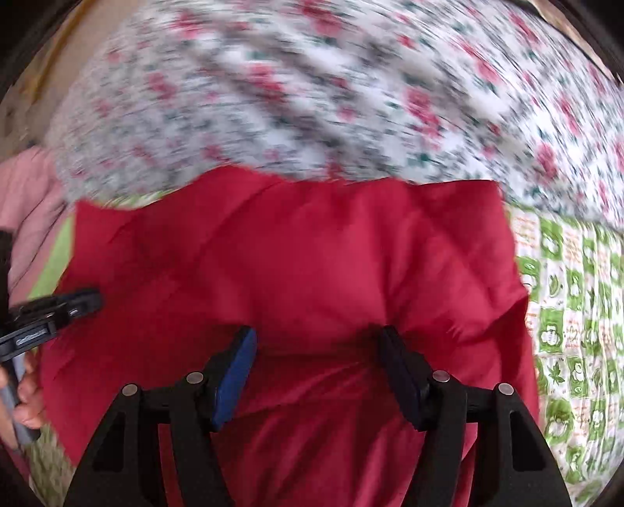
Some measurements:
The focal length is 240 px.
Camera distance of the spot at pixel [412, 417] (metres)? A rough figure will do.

Around 0.07 metres

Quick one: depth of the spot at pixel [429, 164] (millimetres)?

Around 198 millimetres

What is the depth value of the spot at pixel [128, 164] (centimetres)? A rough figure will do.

Around 27 centimetres

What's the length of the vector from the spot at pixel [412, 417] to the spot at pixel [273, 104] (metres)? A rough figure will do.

Around 0.25 metres

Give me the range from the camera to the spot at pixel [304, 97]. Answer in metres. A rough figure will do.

Around 0.18 metres

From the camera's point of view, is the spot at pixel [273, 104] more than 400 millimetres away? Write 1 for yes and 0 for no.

0

